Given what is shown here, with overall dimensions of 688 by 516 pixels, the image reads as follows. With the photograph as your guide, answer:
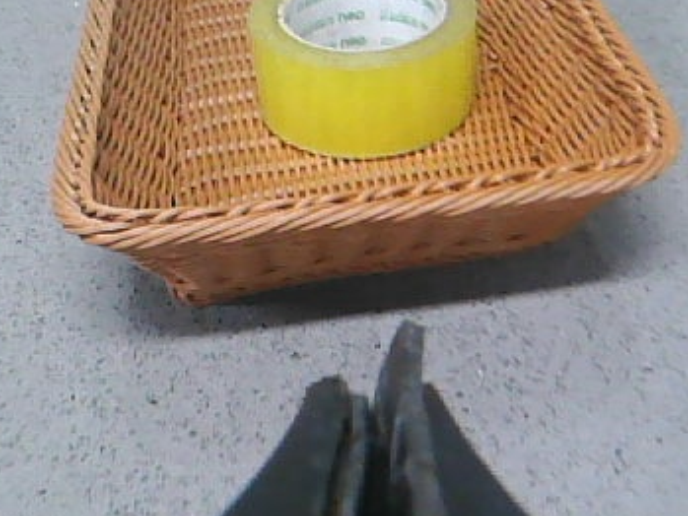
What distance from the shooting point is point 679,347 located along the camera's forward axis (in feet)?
1.227

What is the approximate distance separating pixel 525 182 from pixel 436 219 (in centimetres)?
3.5

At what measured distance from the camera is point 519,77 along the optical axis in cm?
48.5

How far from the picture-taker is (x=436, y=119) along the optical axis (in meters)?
0.451

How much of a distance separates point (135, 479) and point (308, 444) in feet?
0.859

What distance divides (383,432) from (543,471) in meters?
0.237

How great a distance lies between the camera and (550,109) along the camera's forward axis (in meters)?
0.450

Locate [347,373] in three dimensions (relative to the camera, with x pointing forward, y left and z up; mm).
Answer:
(378, -2, -45)

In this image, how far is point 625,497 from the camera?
327mm

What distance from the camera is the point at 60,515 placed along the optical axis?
1.123 feet

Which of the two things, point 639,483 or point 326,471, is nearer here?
point 326,471

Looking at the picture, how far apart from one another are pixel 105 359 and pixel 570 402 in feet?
0.604

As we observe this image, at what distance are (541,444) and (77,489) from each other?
165mm

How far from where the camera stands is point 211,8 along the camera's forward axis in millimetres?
587

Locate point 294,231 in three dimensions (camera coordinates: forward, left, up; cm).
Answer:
(34.9, 1.8, 1.0)

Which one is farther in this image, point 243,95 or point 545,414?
point 243,95

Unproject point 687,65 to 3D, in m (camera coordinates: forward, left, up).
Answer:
(0.521, -0.188, 0.105)

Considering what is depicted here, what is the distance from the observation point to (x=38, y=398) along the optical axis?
382mm

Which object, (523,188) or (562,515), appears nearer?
(562,515)

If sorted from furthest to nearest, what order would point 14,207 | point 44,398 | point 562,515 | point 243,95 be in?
point 243,95 > point 14,207 > point 44,398 > point 562,515

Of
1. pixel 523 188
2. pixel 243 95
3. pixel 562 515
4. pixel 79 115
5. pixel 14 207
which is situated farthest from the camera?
pixel 243 95

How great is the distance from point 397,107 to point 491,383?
0.456 ft

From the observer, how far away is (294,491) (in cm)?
9.3
